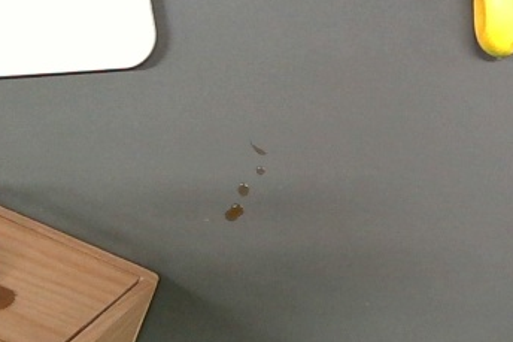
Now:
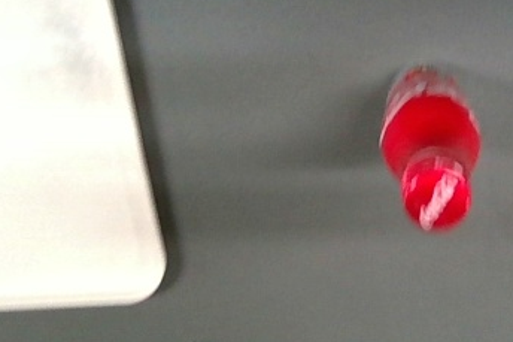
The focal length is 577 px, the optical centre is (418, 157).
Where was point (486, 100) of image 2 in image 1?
out of view
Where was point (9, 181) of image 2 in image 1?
out of view
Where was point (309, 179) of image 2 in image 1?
out of view
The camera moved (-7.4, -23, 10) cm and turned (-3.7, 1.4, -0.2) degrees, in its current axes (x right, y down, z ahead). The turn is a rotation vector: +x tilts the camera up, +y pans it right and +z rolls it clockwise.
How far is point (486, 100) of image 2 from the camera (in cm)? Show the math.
In image 1: out of view, so can't triangulate
Estimated depth ≈ 39.7 cm
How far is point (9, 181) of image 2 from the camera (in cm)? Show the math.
In image 1: out of view, so can't triangulate
Estimated depth ≈ 40.8 cm
